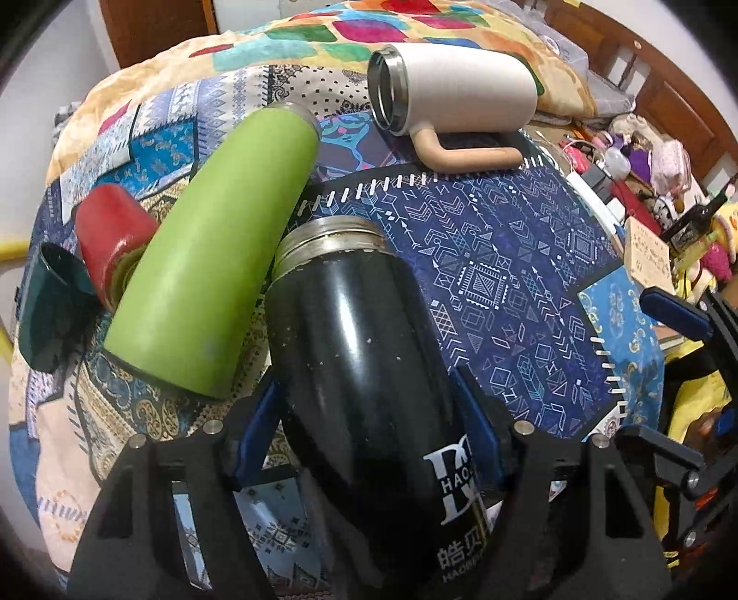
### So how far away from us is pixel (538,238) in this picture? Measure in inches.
~6.8 inches

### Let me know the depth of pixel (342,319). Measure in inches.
~3.2 inches

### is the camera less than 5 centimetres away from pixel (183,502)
Nope

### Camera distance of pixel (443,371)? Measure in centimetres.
~9.0 centimetres

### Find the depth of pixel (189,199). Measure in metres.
~0.105 metres

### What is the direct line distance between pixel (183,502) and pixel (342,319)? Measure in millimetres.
~140 millimetres

